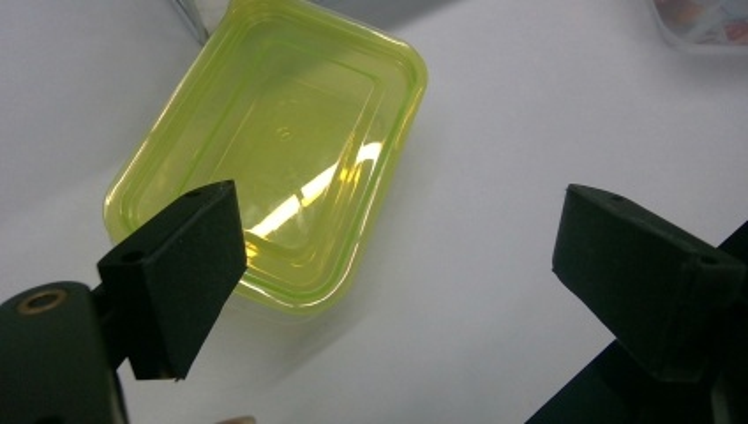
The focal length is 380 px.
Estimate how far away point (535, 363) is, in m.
0.210
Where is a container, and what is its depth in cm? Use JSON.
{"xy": [283, 151], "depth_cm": 21.2}
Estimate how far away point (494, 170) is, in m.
0.246
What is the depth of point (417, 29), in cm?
27.2
